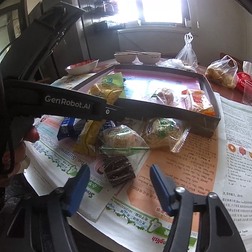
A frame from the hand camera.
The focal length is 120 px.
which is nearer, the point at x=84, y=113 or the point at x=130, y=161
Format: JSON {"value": "point at x=84, y=113"}
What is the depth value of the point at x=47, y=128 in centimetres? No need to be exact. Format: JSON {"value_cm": 22}
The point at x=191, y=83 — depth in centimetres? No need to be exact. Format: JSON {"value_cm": 28}
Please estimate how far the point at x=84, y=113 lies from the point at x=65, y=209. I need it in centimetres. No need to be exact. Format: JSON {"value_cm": 7}
